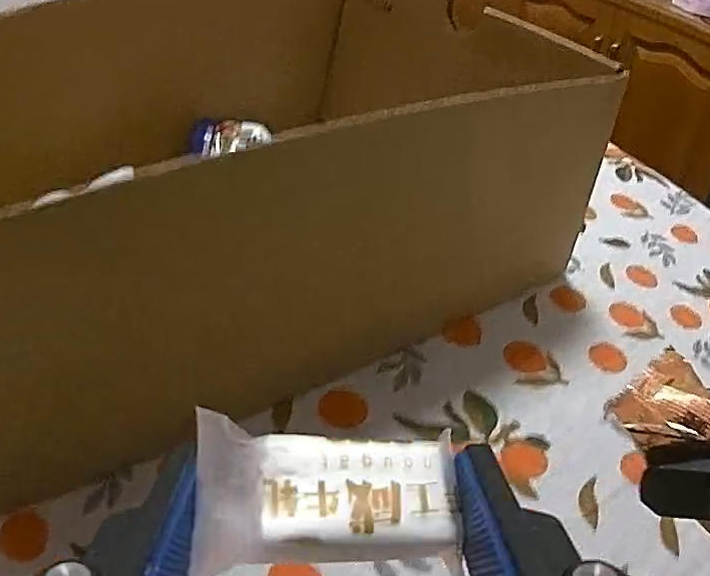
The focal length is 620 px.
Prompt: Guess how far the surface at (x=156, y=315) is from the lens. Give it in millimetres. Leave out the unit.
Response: 181

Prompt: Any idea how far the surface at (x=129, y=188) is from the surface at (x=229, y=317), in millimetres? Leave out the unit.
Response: 65

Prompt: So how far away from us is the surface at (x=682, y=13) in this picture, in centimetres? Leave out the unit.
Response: 121.8

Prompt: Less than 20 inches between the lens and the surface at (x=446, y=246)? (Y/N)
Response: Y

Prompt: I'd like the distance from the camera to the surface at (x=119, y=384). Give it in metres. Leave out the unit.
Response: 0.190

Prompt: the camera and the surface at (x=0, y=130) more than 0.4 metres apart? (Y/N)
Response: N

